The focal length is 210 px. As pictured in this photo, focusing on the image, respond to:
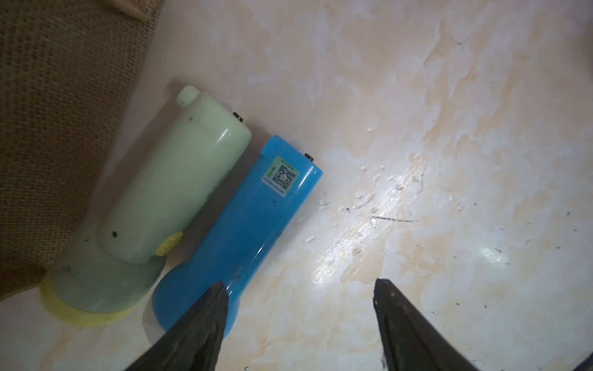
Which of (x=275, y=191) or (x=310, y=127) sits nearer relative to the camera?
(x=275, y=191)

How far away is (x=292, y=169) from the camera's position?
0.107 meters

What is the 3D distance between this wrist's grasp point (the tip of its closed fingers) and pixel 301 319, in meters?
0.078

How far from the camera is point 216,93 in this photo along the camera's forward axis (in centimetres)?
12.6

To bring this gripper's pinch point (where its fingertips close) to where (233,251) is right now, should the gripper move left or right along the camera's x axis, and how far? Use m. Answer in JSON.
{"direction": "left", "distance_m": 0.033}

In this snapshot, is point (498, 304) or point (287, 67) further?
point (498, 304)

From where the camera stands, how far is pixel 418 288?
16.1cm

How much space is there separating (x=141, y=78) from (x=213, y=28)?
5.1 cm

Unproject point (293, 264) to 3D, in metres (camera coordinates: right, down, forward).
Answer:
(-0.003, 0.058, 0.149)

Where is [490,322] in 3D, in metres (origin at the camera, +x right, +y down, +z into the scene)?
(0.160, 0.113, 0.172)

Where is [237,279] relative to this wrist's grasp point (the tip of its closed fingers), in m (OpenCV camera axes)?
(-0.032, -0.001, 0.012)

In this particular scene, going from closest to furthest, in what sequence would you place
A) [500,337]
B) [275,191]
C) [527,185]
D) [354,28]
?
1. [275,191]
2. [354,28]
3. [527,185]
4. [500,337]

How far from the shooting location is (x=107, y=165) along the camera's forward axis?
127mm

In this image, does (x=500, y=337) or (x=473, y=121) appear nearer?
(x=473, y=121)

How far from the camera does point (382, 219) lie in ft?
0.489

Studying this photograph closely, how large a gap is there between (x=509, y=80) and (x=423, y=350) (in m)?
0.173

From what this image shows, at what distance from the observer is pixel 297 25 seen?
125 millimetres

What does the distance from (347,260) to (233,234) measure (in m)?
0.088

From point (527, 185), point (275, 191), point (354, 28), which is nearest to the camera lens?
point (275, 191)

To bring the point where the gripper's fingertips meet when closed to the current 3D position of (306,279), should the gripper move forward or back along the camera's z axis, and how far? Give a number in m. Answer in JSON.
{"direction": "forward", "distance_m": 0.056}

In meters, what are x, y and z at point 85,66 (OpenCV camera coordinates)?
(-0.106, -0.051, 0.102)

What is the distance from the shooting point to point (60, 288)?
3.67 inches

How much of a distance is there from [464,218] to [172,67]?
22.0 cm

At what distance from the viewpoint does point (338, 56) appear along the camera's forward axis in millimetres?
129

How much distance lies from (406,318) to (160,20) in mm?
182

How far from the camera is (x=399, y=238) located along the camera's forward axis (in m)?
0.153

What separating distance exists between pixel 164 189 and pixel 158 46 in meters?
0.081
